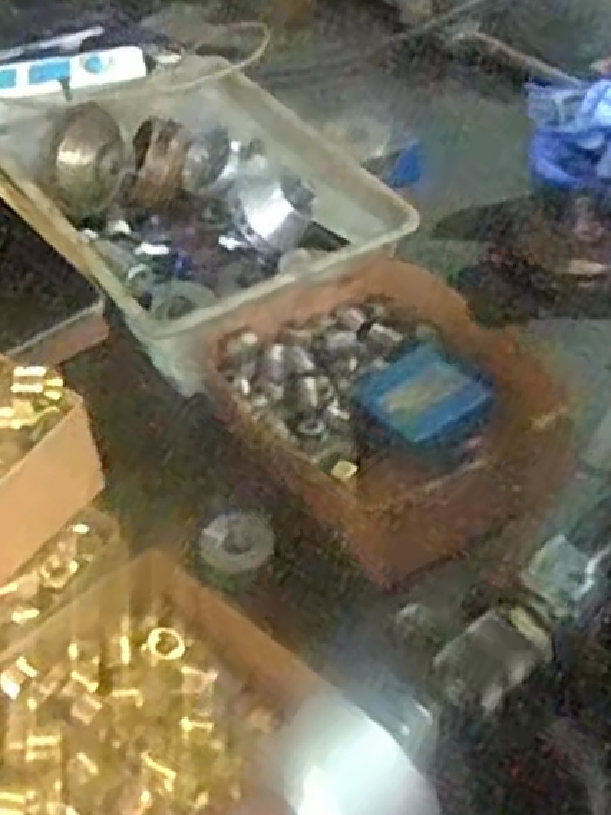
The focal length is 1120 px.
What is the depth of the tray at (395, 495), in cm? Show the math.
Edges: (283, 291), (509, 524)
Physical size ≈ 17.0 cm
Size in the image = √((509 − 283)² + (524 − 291)²) = 325 px
Distance from the camera = focal length × physical size / size in the image = 1120 × 17.0 / 325 = 58.6 cm
